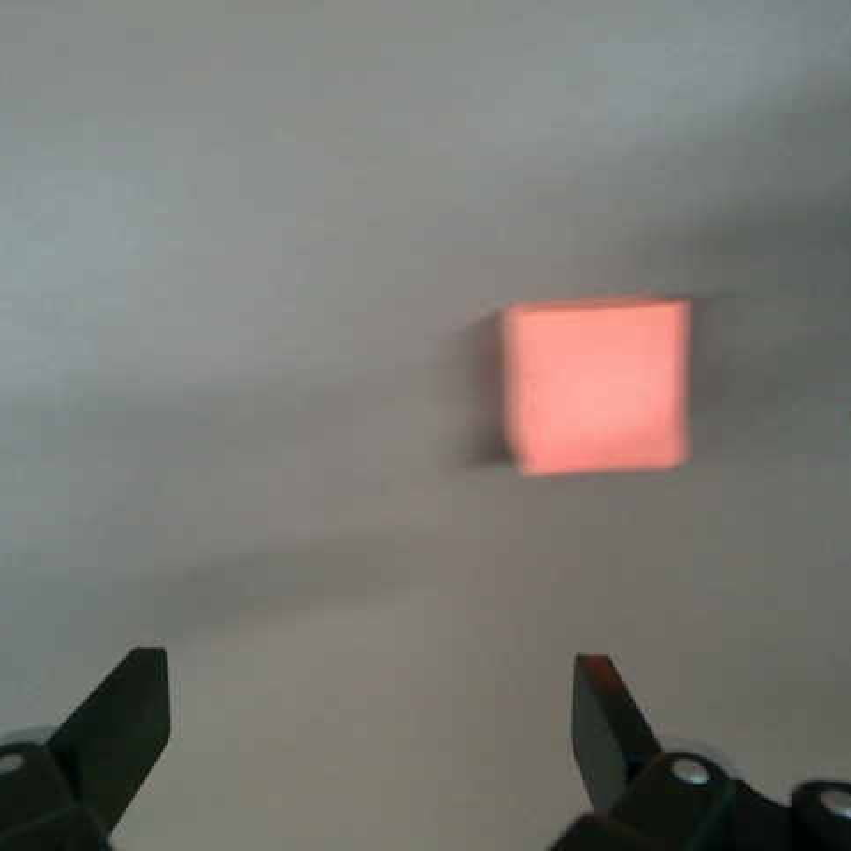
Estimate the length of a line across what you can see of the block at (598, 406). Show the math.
Physical size: about 6.7 cm
Edges: (594, 302), (601, 471)
Apparent size = sqrt((601 - 594)^2 + (471 - 302)^2) = 169 px
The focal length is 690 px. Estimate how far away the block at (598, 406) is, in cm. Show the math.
Depth = focal length * physical size / apparent size = 690 * 6.7 / 169 = 27.4 cm
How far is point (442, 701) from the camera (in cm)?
35.7
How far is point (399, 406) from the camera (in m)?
0.317
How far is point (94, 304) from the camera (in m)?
0.310
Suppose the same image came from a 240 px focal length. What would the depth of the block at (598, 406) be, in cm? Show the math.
Depth = focal length * physical size / apparent size = 240 * 6.7 / 169 = 9.5 cm
